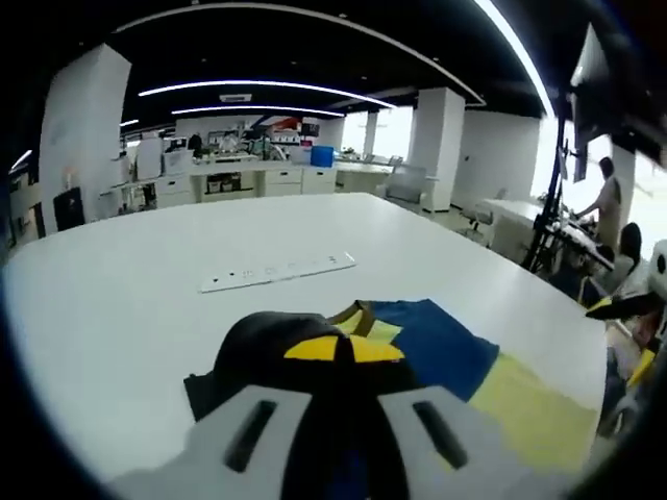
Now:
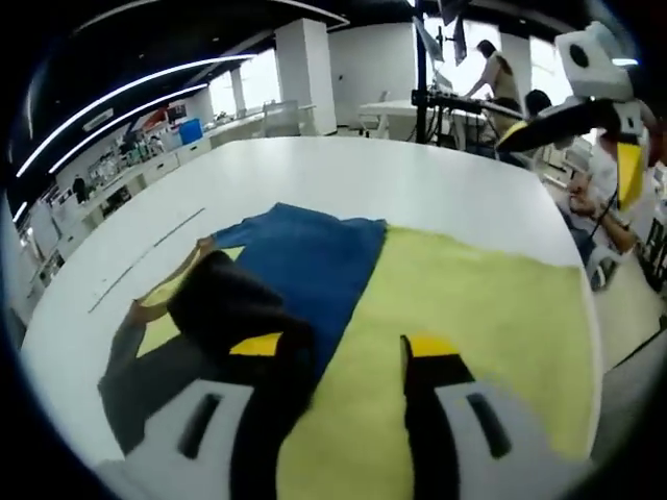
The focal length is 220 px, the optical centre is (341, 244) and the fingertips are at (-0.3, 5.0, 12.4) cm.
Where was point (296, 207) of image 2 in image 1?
[442, 310]
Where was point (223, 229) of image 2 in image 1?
[380, 301]
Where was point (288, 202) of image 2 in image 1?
[436, 301]
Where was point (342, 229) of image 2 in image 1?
[473, 343]
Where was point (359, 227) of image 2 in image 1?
[485, 347]
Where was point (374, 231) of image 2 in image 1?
[493, 354]
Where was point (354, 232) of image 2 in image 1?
[482, 350]
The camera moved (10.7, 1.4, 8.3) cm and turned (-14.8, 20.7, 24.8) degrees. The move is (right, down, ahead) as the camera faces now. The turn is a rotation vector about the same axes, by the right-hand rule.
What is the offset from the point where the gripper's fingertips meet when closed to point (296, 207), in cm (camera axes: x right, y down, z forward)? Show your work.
In image 1: (442, 310)
Lens distortion: too large to triangulate
Depth by eye: about 26.9 cm
Right of the camera: about -5.7 cm
Down from the camera: about -4.6 cm
Offset = (right, down, depth) - fingertips = (-5.7, -4.6, 26.9) - (-0.3, 5.0, 12.4) = (-5.4, -9.6, 14.5) cm
Between the fingers? no
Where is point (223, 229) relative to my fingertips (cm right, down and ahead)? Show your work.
In image 1: (380, 301)
Lens distortion: too large to triangulate
Depth by eye: about 25.7 cm
Right of the camera: about -15.4 cm
Down from the camera: about -1.9 cm
Offset = (right, down, depth) - fingertips = (-15.4, -1.9, 25.7) - (-0.3, 5.0, 12.4) = (-15.1, -6.9, 13.3) cm
Between the fingers? no
